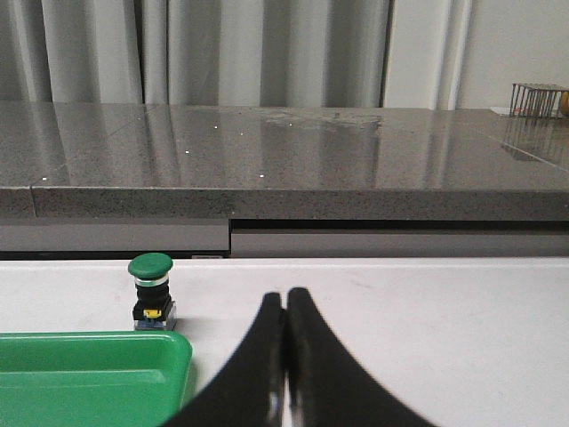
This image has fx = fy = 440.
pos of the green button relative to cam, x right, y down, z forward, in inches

[-4.5, 2.2, 15.5]

